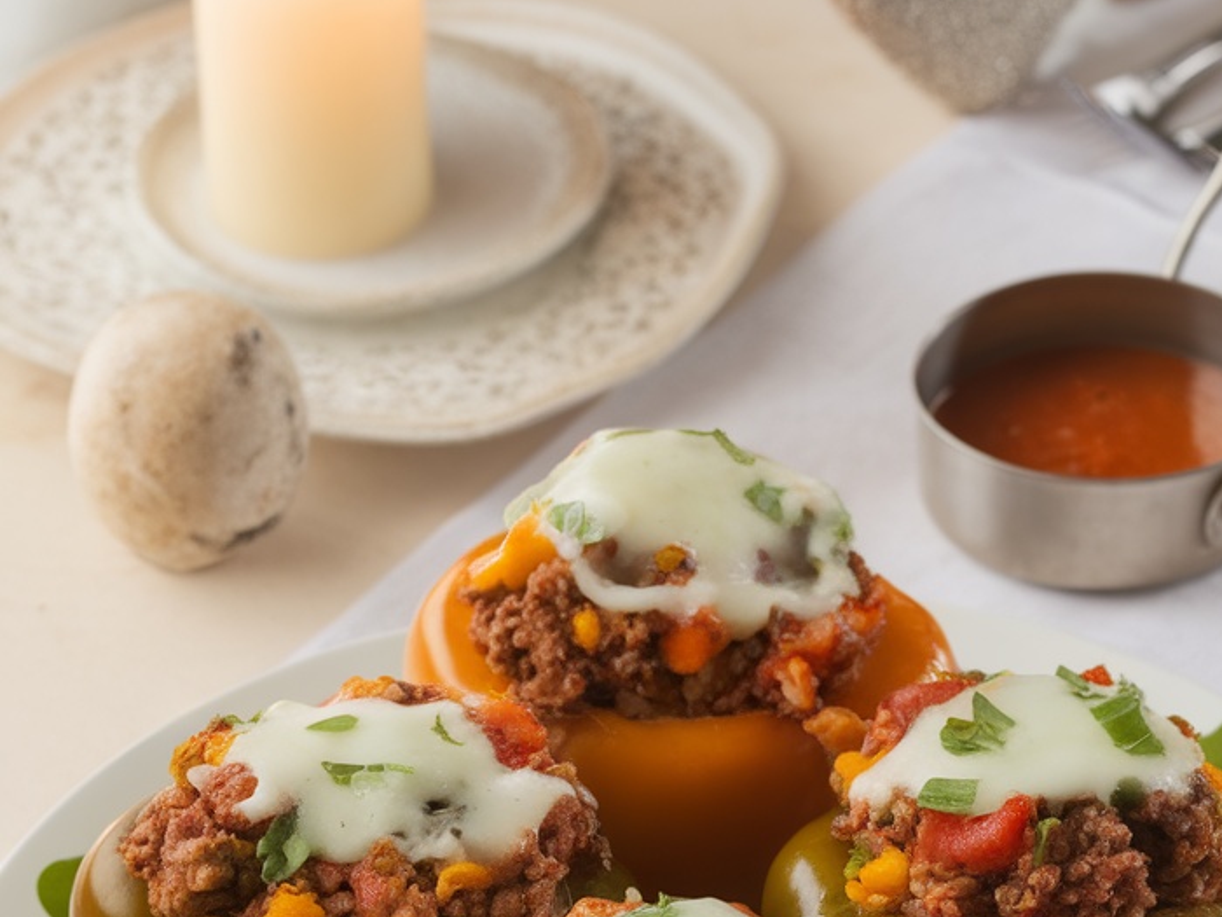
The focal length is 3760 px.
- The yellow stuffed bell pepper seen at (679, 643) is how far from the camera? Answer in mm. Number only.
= 659
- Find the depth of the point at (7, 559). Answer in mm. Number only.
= 843
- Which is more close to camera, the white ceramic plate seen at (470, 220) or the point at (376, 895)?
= point at (376, 895)
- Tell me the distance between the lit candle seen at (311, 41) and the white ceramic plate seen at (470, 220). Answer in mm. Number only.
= 68
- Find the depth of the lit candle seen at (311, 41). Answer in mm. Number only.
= 876
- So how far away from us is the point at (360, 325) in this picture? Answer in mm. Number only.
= 892
